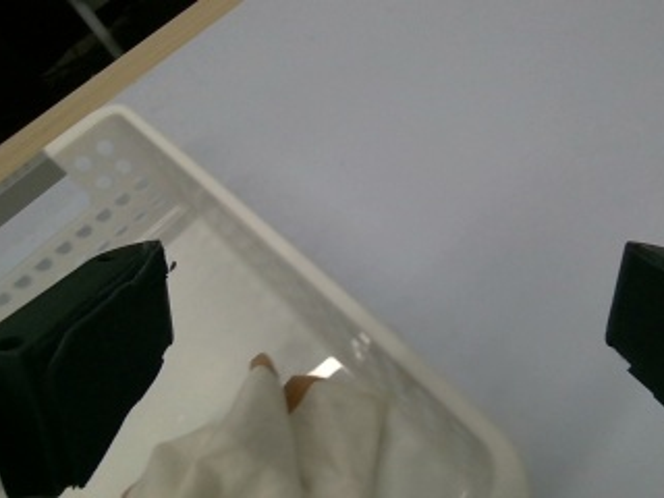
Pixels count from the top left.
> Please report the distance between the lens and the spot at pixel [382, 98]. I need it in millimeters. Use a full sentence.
The spot at pixel [382, 98] appears at a camera distance of 297mm.
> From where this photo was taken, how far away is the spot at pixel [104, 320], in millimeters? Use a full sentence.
The spot at pixel [104, 320] sits 70mm from the camera.
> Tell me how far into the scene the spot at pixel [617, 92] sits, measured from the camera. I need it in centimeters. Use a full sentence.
From the lens, the spot at pixel [617, 92] is about 24.5cm away.
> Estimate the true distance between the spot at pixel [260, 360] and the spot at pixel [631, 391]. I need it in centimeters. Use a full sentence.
The distance from the spot at pixel [260, 360] to the spot at pixel [631, 391] is 15.8cm.
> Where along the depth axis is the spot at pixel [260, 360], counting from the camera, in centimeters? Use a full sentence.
The depth of the spot at pixel [260, 360] is 21.3cm.
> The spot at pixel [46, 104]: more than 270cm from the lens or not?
No.
